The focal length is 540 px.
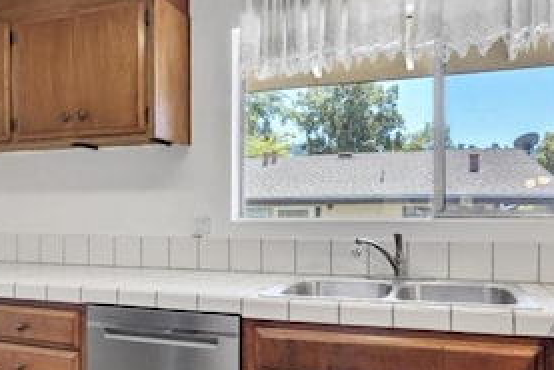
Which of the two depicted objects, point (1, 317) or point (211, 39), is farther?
point (211, 39)

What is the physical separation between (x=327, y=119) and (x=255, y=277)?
0.80 metres

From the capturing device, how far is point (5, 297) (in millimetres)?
2103

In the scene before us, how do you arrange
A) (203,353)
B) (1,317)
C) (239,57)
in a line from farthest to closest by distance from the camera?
(239,57) > (1,317) > (203,353)

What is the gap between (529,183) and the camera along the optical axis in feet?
7.35

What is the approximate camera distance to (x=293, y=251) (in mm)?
2388

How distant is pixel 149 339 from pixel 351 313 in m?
0.72

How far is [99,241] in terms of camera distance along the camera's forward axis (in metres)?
2.73

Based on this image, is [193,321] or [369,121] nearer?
[193,321]

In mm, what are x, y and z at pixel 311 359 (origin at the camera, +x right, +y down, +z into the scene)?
(106, 555, 1699)

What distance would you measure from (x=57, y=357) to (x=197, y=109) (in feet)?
4.16

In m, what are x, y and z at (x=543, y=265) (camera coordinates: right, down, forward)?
(1.02, 0.31, 2.11)

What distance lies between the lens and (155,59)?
2.37 m

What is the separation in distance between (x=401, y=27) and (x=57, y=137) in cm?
160

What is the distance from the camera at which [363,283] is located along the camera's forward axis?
221 centimetres

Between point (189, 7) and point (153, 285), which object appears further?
point (189, 7)

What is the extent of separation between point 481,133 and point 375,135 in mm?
440

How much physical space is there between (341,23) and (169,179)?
108 cm

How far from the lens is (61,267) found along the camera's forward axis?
2.67m

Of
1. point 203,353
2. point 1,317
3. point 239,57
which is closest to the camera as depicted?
point 203,353

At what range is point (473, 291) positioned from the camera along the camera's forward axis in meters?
2.07

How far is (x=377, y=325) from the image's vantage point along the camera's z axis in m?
1.64

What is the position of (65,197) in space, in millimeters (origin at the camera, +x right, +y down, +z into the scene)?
(-1129, 69, 2842)
